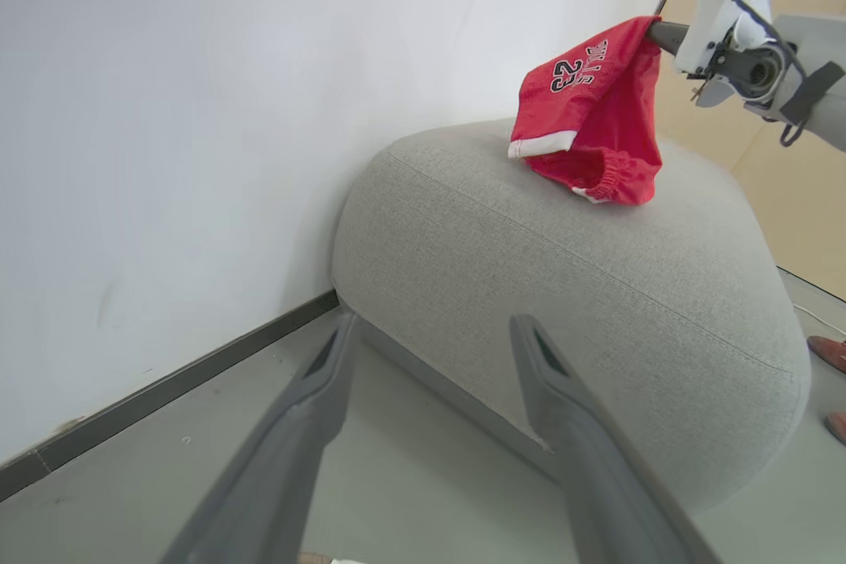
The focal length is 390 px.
The red garment at pixel [583, 131] is approximately 13.9 centimetres in width.
The grey seat at pixel [471, 245] appears at a camera distance of 42.0 centimetres.
In camera coordinates, the red garment at pixel [583, 131] has a depth of 41.6 centimetres.
